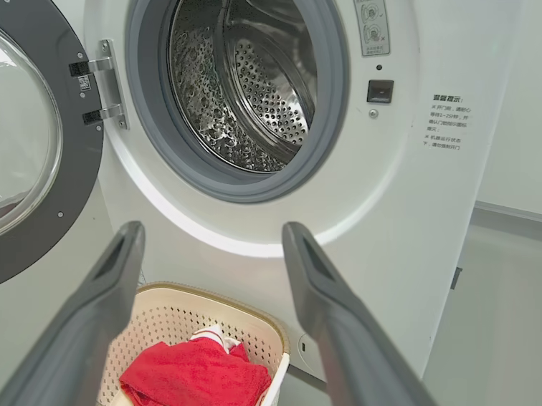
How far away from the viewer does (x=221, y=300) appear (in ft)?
1.686

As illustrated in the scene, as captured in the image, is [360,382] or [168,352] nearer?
[360,382]

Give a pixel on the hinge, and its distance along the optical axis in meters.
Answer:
(112,88), 0.486 meters

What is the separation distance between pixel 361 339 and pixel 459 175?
11.60 inches

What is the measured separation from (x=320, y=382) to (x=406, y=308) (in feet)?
0.742

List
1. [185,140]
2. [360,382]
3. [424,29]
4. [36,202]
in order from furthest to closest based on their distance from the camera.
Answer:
1. [185,140]
2. [36,202]
3. [424,29]
4. [360,382]

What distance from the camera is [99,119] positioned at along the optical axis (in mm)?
486

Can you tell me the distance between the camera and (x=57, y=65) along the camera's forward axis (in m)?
0.418

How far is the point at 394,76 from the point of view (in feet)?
1.092

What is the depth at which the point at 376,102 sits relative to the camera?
349mm

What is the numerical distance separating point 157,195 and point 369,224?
1.045 ft

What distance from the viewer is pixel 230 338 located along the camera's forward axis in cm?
50.4

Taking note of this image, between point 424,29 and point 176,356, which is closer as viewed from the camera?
point 424,29

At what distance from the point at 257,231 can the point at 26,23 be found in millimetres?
383

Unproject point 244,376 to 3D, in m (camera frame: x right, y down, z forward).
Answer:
(-0.034, 0.225, 0.444)

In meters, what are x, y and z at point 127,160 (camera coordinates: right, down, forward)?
(-0.226, -0.069, 0.531)

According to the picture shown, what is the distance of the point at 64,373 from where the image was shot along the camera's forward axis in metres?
0.054

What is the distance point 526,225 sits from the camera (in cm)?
96.5
